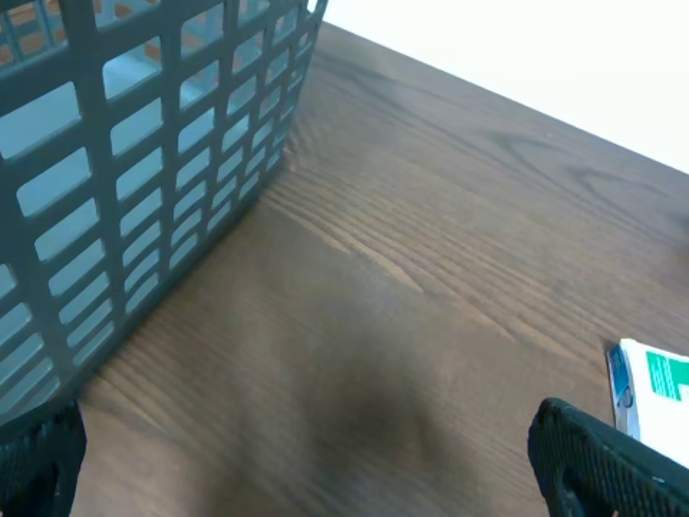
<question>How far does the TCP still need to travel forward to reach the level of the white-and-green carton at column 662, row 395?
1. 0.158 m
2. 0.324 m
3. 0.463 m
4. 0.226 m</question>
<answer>1.</answer>
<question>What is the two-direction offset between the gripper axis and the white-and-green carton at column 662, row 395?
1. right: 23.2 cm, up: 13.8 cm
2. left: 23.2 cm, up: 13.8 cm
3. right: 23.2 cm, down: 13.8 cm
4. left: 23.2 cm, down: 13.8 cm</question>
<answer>3.</answer>
